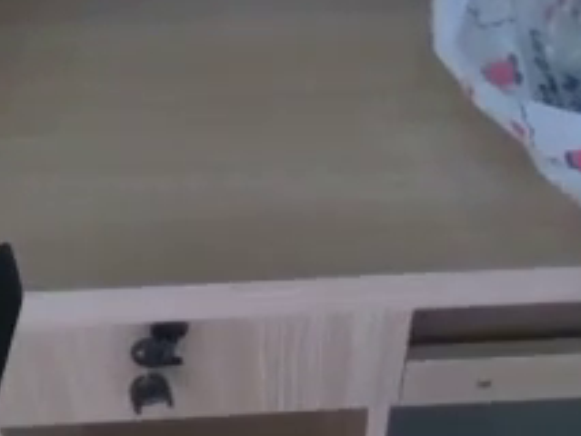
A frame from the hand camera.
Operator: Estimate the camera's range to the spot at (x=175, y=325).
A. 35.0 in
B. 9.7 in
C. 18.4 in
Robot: C.
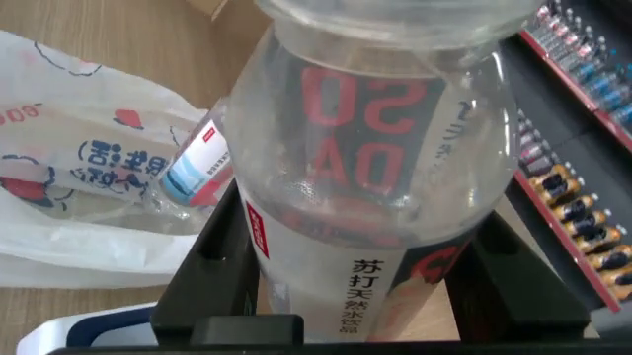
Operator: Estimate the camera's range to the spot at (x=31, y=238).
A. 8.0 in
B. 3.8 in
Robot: A.
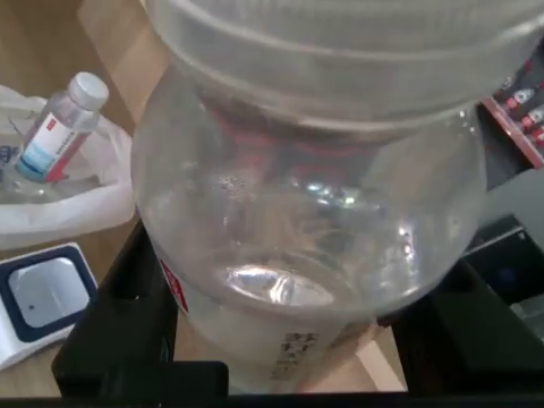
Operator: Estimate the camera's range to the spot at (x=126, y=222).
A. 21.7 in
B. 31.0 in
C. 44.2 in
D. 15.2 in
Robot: A.
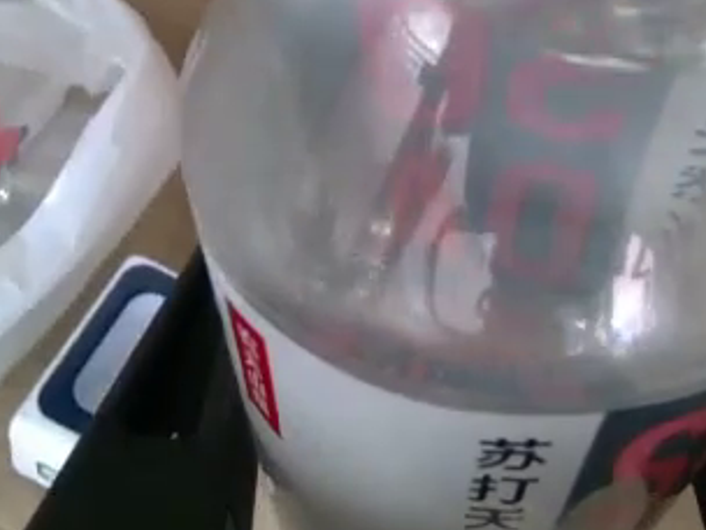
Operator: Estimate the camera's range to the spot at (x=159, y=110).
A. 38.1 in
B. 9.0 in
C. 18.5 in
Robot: C.
